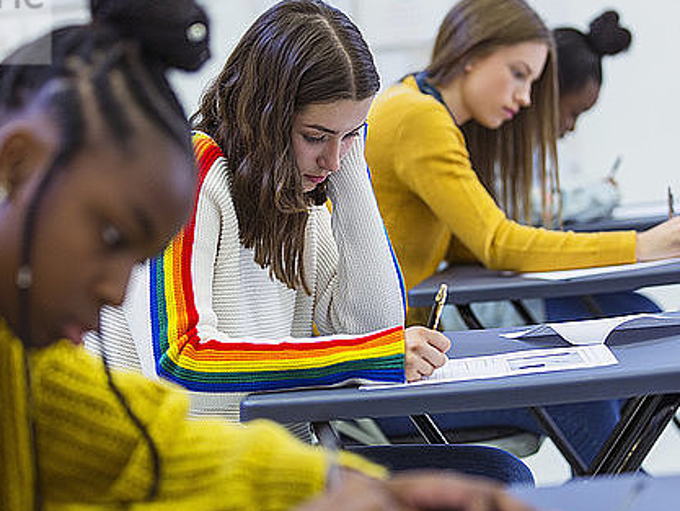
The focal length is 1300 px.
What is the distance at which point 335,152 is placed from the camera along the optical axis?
182 centimetres

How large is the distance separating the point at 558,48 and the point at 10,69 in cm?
284

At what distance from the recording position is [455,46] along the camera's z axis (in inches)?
115

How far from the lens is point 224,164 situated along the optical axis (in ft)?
5.87

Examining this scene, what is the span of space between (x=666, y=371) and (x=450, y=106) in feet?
5.02

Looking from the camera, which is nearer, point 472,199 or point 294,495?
point 294,495

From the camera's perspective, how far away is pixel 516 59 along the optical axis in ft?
9.51

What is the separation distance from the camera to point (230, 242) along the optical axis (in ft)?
5.77

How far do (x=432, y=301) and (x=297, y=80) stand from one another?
0.78 m

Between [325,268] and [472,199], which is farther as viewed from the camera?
[472,199]

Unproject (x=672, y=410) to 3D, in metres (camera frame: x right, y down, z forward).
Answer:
(0.42, 0.19, 1.64)

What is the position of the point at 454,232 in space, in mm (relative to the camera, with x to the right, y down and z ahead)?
(235, -47, 2696)

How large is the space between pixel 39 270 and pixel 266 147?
1.02 m

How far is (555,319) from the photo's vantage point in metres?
2.95

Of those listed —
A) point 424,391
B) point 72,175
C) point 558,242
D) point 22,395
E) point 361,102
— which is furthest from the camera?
point 558,242

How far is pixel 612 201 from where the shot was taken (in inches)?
145

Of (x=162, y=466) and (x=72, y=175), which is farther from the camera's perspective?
(x=162, y=466)

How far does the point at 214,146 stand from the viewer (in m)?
1.80

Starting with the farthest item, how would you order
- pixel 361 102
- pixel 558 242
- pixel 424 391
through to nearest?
pixel 558 242, pixel 361 102, pixel 424 391

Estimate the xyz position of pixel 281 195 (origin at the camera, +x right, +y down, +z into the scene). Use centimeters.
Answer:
(-8, -8, 176)

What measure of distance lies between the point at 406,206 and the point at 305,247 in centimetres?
88

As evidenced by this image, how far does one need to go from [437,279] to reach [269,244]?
2.95 feet

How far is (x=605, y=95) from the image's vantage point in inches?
183
